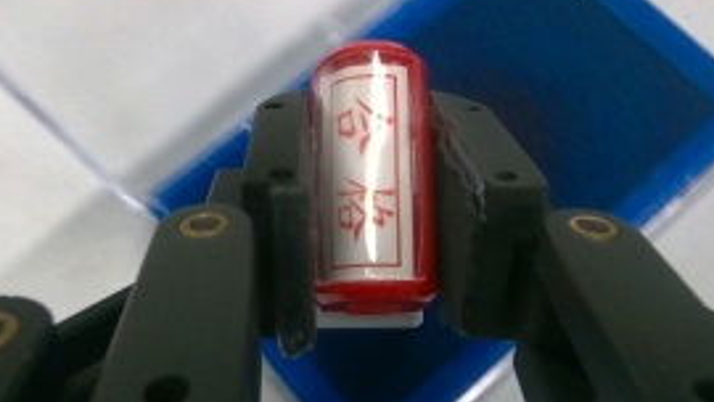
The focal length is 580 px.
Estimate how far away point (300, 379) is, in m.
0.13
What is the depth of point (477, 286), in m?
0.09
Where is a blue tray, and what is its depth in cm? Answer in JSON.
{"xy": [540, 38], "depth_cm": 14.9}
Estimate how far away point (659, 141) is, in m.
0.14
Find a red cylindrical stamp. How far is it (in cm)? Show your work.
Pixel: (371, 141)
Edge pixels: (371, 43), (376, 312)
Apparent size = sqrt((376 - 371)^2 + (312 - 43)^2) = 269 px
True size: about 4.8 cm
Depth = focal length * true size / apparent size = 580 * 4.8 / 269 = 10.3 cm
